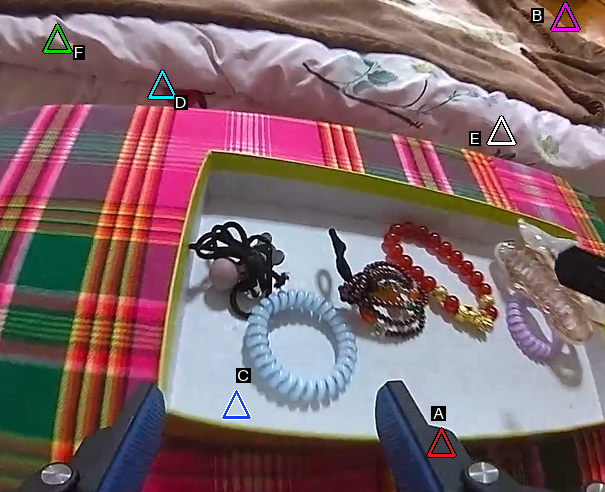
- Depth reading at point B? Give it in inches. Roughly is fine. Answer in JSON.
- {"estimate_in": 60}
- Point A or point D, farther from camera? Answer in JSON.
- {"estimate": "point D"}
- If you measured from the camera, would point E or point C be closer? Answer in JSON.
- {"estimate": "point C"}
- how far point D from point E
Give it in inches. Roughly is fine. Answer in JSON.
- {"estimate_in": 21}
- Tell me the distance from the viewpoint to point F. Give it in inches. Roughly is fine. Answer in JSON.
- {"estimate_in": 18}
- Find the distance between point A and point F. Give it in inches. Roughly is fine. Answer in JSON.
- {"estimate_in": 24}
